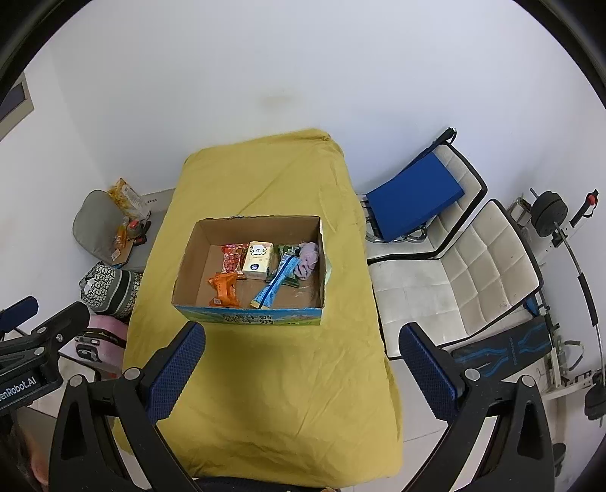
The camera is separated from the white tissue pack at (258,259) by 23.4 in.
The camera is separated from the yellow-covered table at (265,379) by 18.0 in.
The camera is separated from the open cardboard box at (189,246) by 22.0 in.
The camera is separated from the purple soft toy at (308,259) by 22.8 in.
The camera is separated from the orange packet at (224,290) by 21.1 in.
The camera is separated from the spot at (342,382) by 17.6 in.
